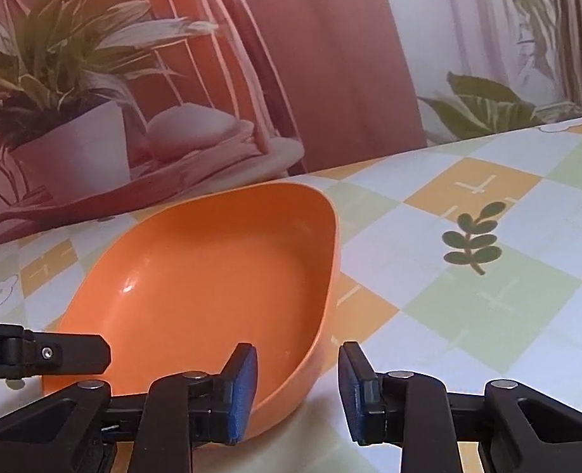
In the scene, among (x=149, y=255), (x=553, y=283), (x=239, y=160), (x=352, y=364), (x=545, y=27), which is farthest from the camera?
(x=239, y=160)

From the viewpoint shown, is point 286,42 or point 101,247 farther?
point 286,42

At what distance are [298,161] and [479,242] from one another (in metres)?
0.259

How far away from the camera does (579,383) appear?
0.457 ft

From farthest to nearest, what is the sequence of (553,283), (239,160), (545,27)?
1. (239,160)
2. (545,27)
3. (553,283)

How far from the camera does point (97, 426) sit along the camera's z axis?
76mm

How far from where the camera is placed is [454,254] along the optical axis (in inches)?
8.27

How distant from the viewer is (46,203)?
0.482m

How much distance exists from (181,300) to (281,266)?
53 millimetres

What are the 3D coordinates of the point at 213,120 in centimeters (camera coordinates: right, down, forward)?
(-7.1, -10.7, 42.5)

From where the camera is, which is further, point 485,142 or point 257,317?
point 485,142

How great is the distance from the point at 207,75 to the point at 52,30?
0.490 ft

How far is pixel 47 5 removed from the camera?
0.334m

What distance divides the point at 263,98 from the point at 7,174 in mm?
298

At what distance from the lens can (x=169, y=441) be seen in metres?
0.069

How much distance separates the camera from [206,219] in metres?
0.241

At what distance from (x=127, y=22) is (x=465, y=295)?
0.339 meters

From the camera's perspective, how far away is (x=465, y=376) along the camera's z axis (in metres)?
0.162

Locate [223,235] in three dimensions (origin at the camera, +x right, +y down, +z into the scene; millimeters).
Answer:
(-34, 0, 240)

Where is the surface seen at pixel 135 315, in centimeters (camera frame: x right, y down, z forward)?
(-7.8, 3.9, 22.7)

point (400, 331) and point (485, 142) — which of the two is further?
point (485, 142)

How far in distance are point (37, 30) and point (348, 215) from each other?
321 mm

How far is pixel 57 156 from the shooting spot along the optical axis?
0.444 meters
